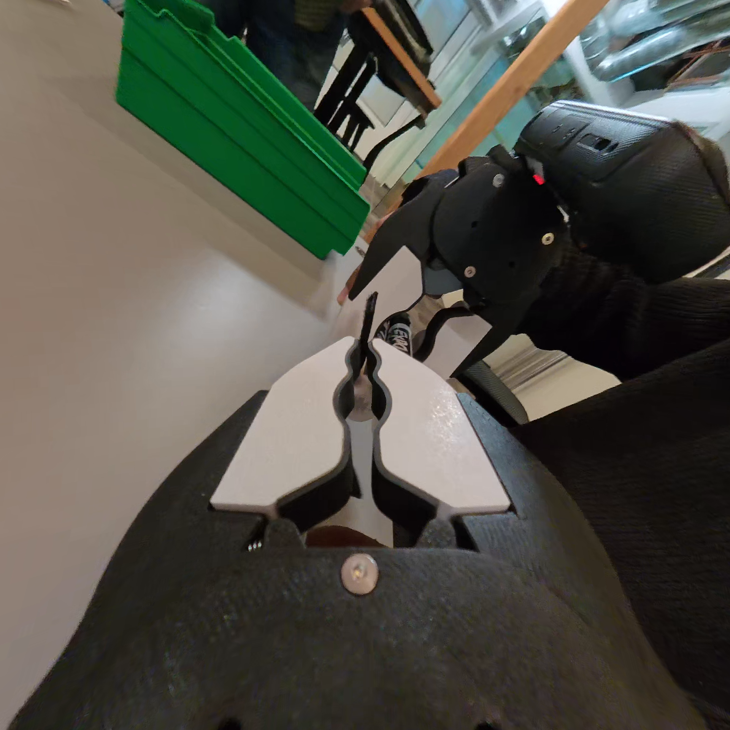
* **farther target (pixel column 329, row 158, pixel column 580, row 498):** Pixel column 329, row 158.
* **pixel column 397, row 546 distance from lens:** 28.1 cm.
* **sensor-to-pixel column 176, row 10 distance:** 33.9 cm.
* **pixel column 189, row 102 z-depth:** 31.6 cm.
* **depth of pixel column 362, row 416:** 16.7 cm.
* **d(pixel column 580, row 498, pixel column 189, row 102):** 53.8 cm.
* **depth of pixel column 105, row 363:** 16.8 cm.
